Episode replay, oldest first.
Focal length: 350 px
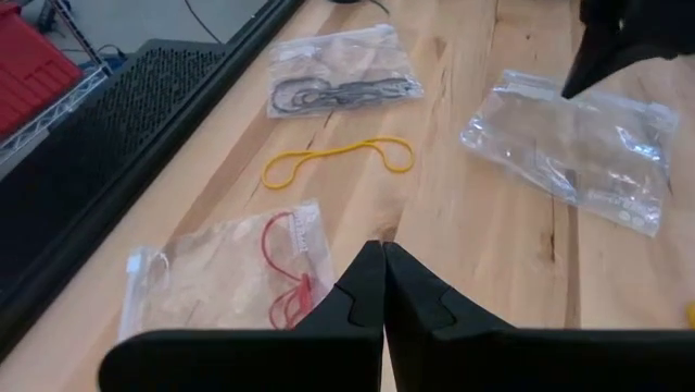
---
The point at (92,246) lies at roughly 0.277 m from the camera.
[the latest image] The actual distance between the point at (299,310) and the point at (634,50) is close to 0.310 m.
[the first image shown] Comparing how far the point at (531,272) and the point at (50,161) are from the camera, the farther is the point at (50,161).
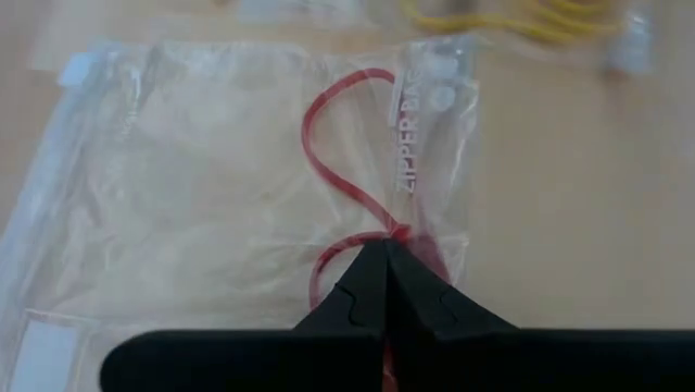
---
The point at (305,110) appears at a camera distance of 0.128 m.
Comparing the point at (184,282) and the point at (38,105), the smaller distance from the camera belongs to the point at (184,282).
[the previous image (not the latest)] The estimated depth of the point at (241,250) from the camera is 0.273 m.
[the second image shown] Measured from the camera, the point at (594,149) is 0.117 m away.
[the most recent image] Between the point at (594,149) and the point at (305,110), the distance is 0.101 m.
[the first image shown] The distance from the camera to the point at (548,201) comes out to 0.282 m.
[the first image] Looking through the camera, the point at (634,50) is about 0.259 m away.
